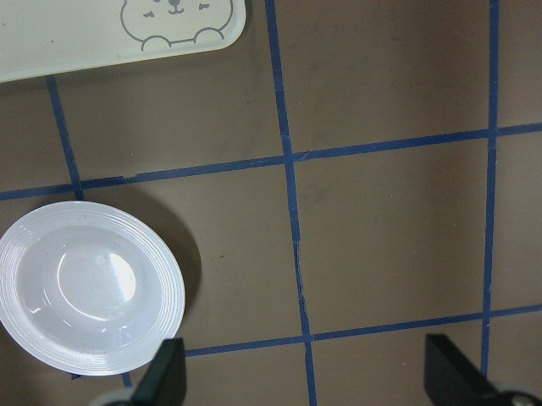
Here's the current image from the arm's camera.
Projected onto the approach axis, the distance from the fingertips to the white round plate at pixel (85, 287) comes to 31 centimeters.
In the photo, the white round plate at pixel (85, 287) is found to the left of the gripper.
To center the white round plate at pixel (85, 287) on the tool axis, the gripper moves 24 centimeters to the left and 8 centimeters down.
